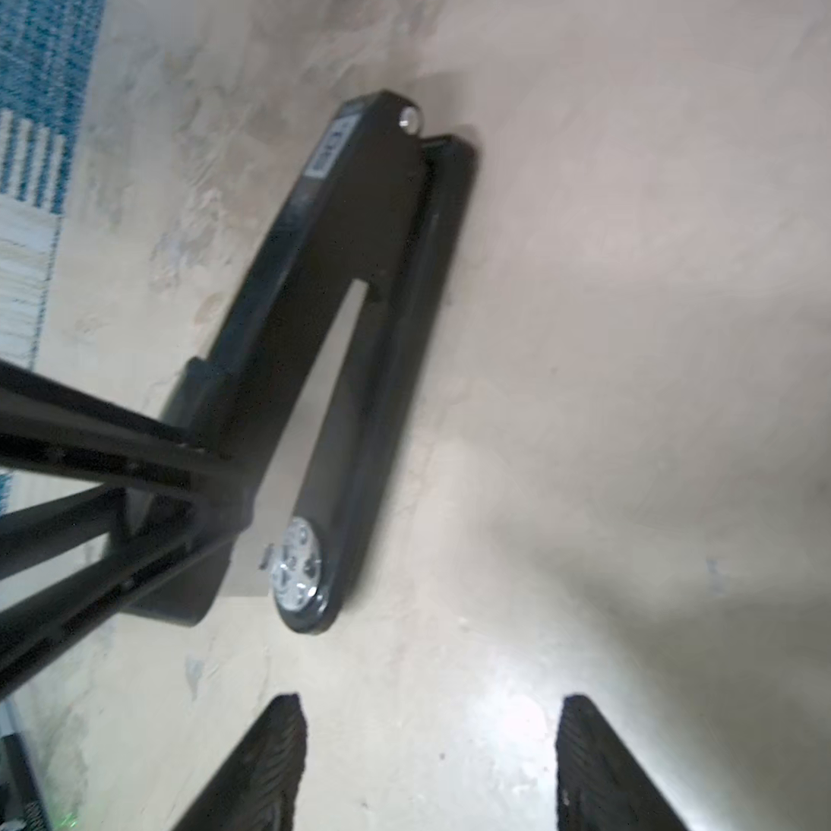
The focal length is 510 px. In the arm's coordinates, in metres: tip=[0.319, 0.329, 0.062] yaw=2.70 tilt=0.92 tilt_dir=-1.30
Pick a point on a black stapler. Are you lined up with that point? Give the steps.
Black stapler: at (387, 304)
Going straight down, the gripper lands at: (541, 679)
Offset right in the image ~ -0.037 m
Offset up in the image ~ 0.097 m
Image right, in the arm's axes = (cos(yaw), sin(yaw)) = (cos(2.70), sin(2.70)) = (-0.904, 0.427)
Image up, in the arm's axes = (-sin(yaw), cos(yaw)) = (-0.427, -0.904)
Move = offset right * image right + offset up * image up = -0.037 * (-0.904, 0.427) + 0.097 * (-0.427, -0.904) = (-0.008, -0.103) m
Target = tip + move = (0.319, 0.329) + (-0.008, -0.103) = (0.311, 0.226) m
Distance to move = sqrt((-0.008)**2 + (-0.103)**2) = 0.103 m
Lined up (within 0.02 m)? 0.103 >= 0.02, so no
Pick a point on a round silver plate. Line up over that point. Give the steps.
Round silver plate: at (296, 576)
Going straight down, the gripper lands at: (541, 679)
Offset right in the image ~ -0.082 m
Offset up in the image ~ 0.021 m
Image right, in the arm's axes = (cos(yaw), sin(yaw)) = (cos(2.70), sin(2.70)) = (-0.904, 0.427)
Image up, in the arm's axes = (-sin(yaw), cos(yaw)) = (-0.427, -0.904)
Move = offset right * image right + offset up * image up = -0.082 * (-0.904, 0.427) + 0.021 * (-0.427, -0.904) = (0.065, -0.054) m
Target = tip + move = (0.319, 0.329) + (0.065, -0.054) = (0.384, 0.275) m
Distance to move = sqrt(0.065**2 + (-0.054)**2) = 0.085 m
Lined up to begin with (within 0.02 m)? 0.085 >= 0.02, so no
